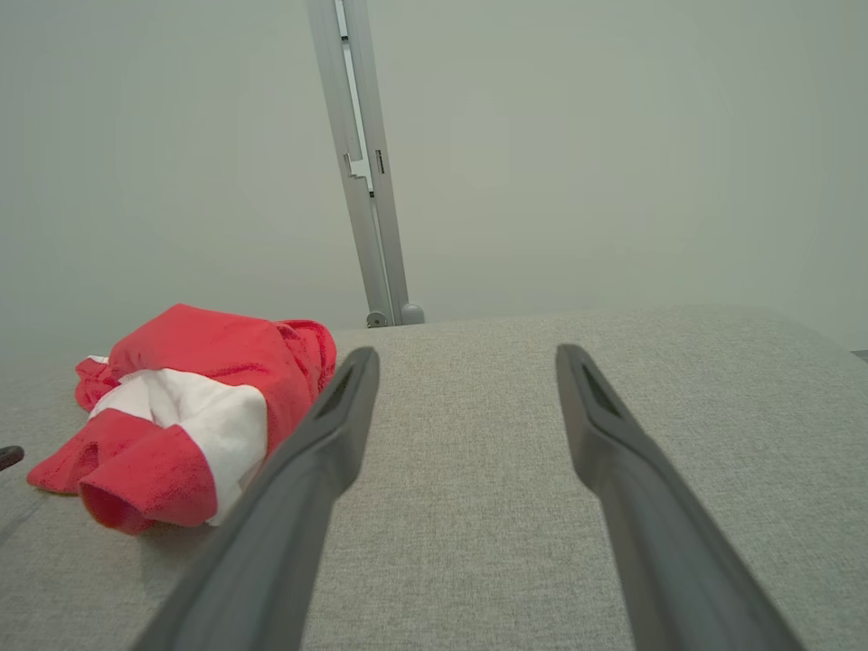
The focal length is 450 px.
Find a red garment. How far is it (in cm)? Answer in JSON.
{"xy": [155, 459], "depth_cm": 19.0}
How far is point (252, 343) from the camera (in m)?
0.265
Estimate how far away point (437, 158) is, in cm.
57.1
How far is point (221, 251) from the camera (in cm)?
63.3
